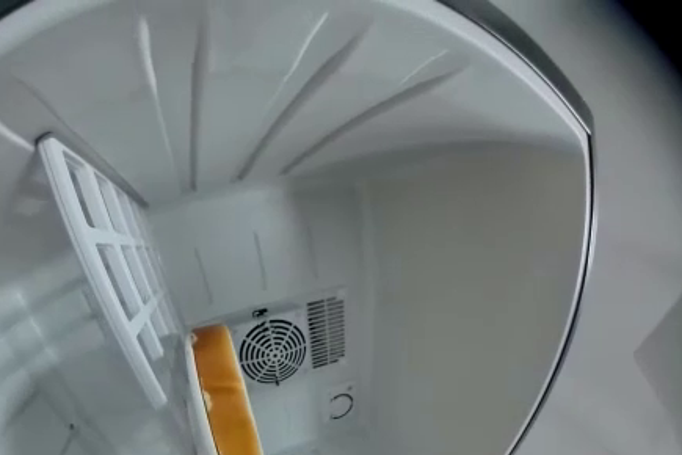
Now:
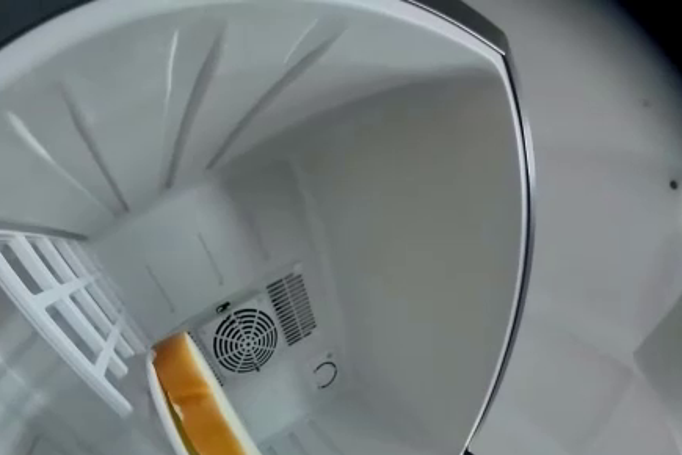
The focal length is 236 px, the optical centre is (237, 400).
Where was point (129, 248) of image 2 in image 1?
[184, 229]
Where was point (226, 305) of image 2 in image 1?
[263, 311]
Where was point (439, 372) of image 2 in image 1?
[458, 429]
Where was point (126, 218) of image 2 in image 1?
[190, 198]
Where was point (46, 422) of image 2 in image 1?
[51, 380]
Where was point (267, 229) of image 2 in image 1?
[322, 248]
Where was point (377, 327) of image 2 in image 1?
[406, 370]
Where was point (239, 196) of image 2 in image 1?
[304, 208]
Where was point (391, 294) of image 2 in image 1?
[429, 340]
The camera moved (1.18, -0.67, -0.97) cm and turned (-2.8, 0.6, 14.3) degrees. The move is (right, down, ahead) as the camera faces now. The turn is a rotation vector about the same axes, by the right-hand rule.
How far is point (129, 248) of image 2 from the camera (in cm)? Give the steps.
Match in image 1: (184, 229)
Lens distortion: too large to triangulate
Estimated depth ~ 18.6 cm
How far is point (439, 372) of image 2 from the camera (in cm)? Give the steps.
Match in image 1: (458, 429)
Lens distortion: too large to triangulate
Estimated depth ~ 19.0 cm
